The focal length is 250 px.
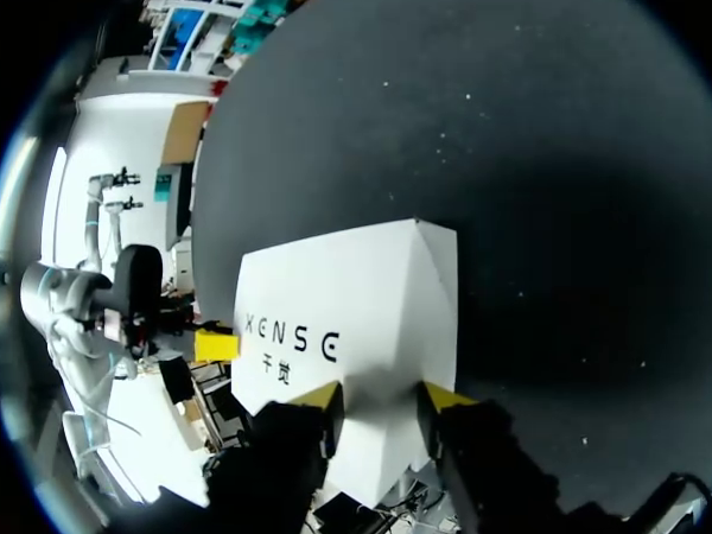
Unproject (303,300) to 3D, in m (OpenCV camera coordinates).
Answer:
(-0.032, 0.020, 0.146)

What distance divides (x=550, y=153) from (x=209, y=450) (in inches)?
145.38

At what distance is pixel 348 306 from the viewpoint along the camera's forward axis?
118mm

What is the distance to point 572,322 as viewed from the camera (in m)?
0.087

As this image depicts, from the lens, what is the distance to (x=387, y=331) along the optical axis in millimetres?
101

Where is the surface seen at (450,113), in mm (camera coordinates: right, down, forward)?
(56, -98, 126)

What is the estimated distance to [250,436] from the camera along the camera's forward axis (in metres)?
0.061

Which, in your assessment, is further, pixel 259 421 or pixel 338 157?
pixel 338 157

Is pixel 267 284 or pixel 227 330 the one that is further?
pixel 227 330

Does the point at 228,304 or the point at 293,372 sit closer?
the point at 293,372

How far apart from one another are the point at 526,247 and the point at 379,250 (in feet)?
0.249

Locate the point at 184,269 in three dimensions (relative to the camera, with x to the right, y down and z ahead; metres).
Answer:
(-1.866, -0.010, 2.235)

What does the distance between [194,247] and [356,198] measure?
2.183 ft

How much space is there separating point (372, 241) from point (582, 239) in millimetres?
107

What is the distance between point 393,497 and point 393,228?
3.977ft

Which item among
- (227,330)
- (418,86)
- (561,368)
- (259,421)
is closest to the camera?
(259,421)

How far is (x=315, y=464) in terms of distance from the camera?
5.9 centimetres

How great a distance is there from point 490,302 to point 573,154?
0.096 meters

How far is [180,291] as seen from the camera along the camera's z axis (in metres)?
2.233

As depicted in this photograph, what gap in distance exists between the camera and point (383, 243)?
0.365ft

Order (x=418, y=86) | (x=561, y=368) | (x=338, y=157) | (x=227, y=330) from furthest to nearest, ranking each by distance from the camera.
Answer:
1. (x=227, y=330)
2. (x=338, y=157)
3. (x=418, y=86)
4. (x=561, y=368)

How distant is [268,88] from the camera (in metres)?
0.292

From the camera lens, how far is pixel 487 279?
0.121 m
